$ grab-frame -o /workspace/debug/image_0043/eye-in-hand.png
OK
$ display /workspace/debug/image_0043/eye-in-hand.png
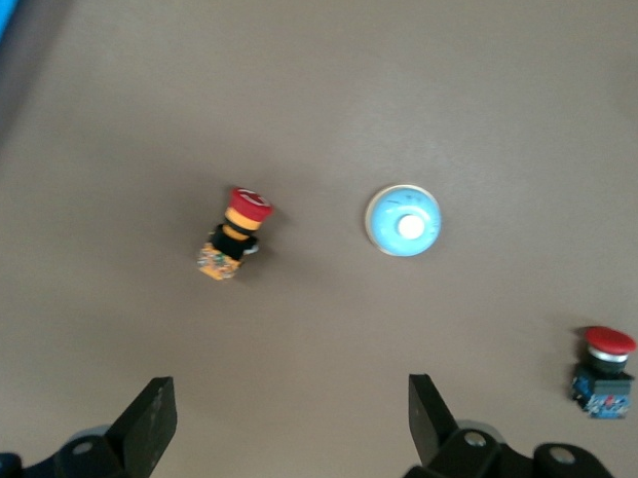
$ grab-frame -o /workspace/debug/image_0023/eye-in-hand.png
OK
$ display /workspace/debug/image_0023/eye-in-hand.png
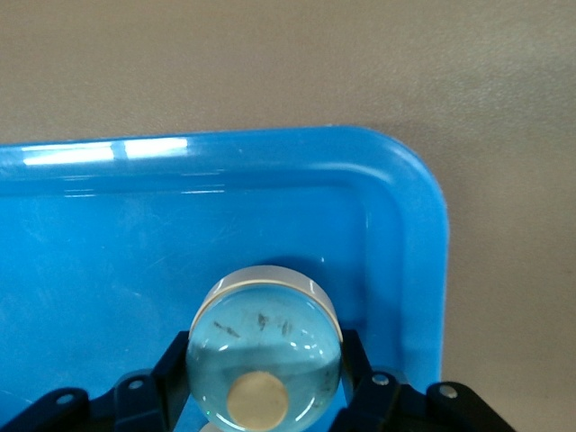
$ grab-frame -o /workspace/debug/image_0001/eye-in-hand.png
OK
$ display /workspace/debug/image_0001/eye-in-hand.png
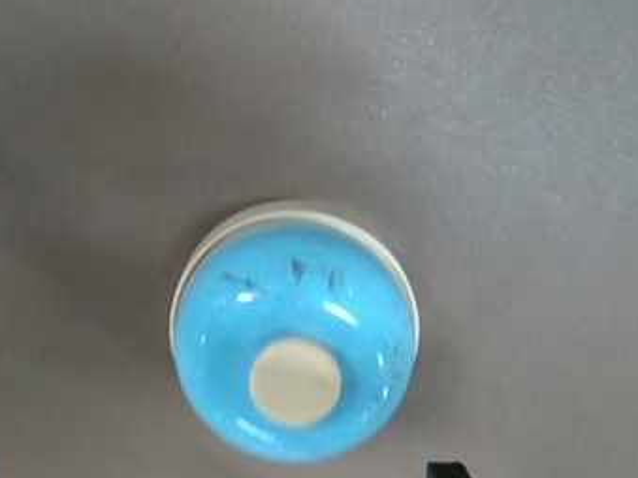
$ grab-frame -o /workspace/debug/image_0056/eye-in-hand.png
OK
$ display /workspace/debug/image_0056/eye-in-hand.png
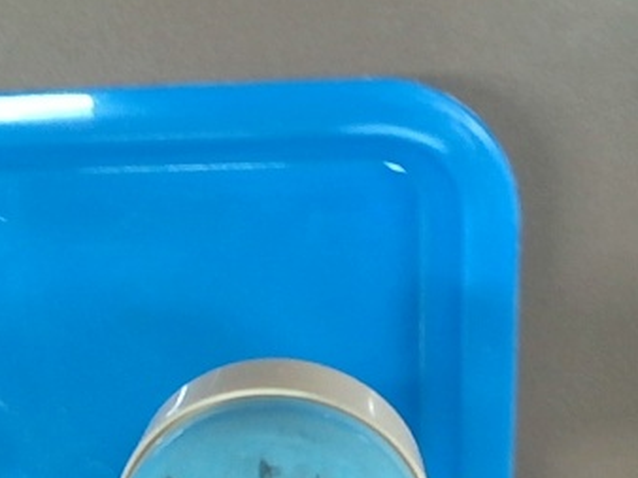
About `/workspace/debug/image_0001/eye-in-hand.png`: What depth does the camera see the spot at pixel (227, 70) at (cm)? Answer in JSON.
{"estimate_cm": 17.8}
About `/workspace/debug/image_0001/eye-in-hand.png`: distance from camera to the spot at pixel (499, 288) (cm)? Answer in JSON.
{"estimate_cm": 19.4}
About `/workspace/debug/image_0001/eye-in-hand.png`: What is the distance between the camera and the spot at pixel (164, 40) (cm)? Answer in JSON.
{"estimate_cm": 17.6}
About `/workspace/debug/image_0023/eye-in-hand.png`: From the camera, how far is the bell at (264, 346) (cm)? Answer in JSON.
{"estimate_cm": 11.4}
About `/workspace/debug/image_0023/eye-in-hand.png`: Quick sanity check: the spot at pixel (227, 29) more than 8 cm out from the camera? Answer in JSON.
{"estimate": true}
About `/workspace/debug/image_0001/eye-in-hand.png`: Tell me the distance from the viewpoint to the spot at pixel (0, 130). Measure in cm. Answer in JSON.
{"estimate_cm": 17.9}
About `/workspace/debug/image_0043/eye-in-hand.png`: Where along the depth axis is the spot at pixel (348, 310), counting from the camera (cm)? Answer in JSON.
{"estimate_cm": 37.4}
